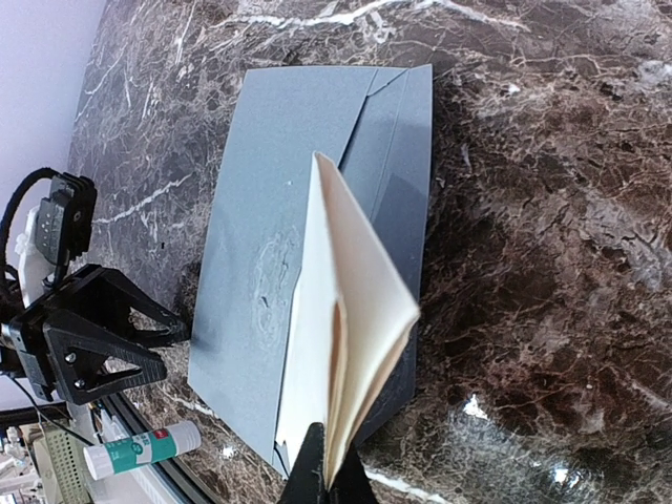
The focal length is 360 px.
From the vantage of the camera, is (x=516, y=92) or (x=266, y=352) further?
(x=266, y=352)

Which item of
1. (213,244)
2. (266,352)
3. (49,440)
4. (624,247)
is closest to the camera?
(624,247)

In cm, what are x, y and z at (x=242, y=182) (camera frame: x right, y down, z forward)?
(-4.7, -3.9, 19.6)

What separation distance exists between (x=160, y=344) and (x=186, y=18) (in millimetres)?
282

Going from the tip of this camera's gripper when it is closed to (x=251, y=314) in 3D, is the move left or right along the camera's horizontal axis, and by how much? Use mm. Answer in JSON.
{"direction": "left", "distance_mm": 41}

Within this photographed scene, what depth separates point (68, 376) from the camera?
179mm

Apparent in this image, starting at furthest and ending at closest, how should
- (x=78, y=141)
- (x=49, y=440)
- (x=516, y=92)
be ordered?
(x=49, y=440) → (x=78, y=141) → (x=516, y=92)

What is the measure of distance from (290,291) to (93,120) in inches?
18.97

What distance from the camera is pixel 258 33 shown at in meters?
0.197

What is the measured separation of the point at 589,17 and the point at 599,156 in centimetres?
5.5

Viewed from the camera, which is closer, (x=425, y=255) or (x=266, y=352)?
(x=425, y=255)

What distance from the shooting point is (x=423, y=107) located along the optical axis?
5.14 inches

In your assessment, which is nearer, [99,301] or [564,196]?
[564,196]

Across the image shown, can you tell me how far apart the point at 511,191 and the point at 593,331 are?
2.17 inches

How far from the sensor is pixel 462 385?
0.122 m

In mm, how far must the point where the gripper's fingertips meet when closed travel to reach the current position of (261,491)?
151

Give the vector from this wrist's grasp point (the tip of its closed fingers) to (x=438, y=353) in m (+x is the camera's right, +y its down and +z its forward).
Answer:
(0.042, -0.014, 0.035)

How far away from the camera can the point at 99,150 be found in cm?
40.4

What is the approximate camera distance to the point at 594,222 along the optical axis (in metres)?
0.093

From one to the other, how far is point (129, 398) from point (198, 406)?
0.546 feet

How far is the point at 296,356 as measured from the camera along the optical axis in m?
0.166

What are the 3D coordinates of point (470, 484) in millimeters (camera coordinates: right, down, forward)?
(58, 93, 116)

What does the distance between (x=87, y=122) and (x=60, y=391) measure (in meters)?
0.469

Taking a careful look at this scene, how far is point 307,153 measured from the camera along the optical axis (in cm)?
16.5

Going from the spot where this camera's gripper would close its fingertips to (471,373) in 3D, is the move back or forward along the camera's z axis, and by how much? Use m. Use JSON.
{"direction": "forward", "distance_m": 0.026}

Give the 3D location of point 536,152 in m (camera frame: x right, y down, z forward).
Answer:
(0.071, -0.034, 0.105)

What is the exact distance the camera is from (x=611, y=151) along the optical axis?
0.088 metres
